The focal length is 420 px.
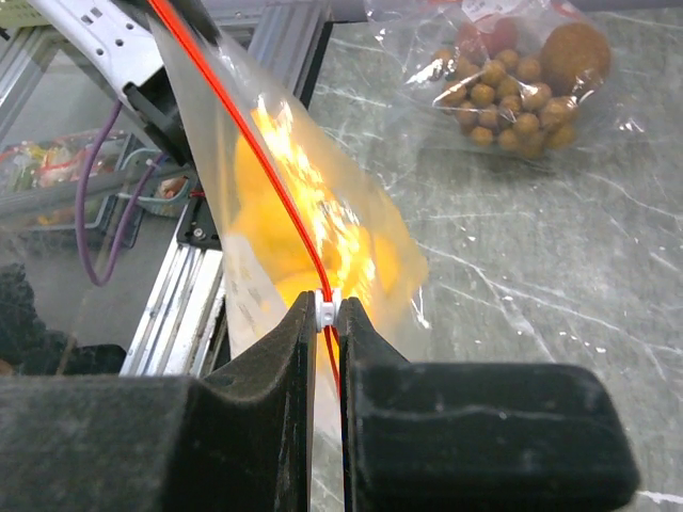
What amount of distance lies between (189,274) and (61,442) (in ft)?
1.49

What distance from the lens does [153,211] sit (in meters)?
0.51

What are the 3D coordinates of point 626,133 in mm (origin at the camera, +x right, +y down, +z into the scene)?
(278, -119, 415)

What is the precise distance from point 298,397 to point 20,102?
2.739 ft

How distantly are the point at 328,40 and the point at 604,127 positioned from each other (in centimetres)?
36.5

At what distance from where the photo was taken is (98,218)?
20.46 inches

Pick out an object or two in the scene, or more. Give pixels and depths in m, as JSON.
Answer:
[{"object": "white slider", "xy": [328, 308], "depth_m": 0.138}, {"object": "brown round fruit", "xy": [576, 50], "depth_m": 0.365}]

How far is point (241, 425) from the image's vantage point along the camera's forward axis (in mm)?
47

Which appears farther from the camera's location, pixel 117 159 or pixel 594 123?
pixel 117 159

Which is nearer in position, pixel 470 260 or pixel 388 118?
pixel 470 260

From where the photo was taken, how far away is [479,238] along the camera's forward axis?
1.327 feet

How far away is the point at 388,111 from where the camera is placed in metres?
0.49

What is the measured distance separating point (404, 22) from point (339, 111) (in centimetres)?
12.1

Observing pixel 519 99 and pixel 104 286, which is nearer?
pixel 519 99

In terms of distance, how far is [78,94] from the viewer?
663mm

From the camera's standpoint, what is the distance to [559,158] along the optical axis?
421 mm

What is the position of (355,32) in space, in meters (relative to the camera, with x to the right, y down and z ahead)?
(0.009, -0.296, 0.560)

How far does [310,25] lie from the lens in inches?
22.90
